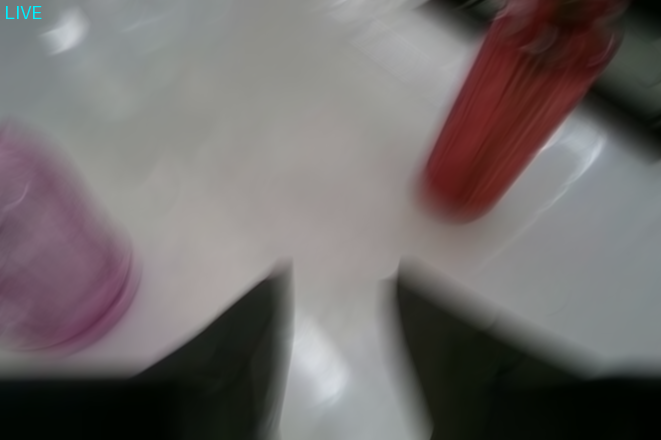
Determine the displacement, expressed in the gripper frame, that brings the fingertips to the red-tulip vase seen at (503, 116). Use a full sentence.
In the end effector's own frame, reaching the red-tulip vase seen at (503, 116) takes a move of 8.7 centimeters to the right, 3.7 centimeters up and 10.0 centimeters forward.

